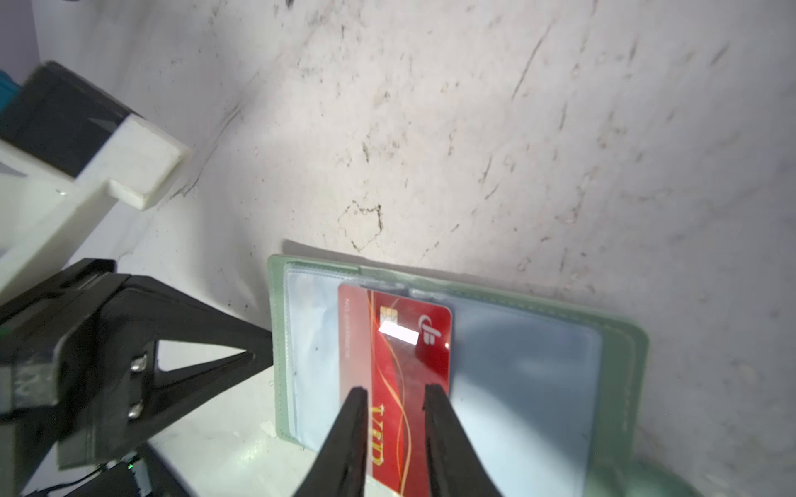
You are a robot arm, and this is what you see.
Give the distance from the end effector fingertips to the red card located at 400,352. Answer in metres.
0.029 meters.
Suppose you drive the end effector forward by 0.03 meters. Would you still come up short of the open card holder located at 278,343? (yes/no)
Yes.
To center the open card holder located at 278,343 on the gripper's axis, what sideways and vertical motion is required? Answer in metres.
0.067 meters left and 0.033 meters down.
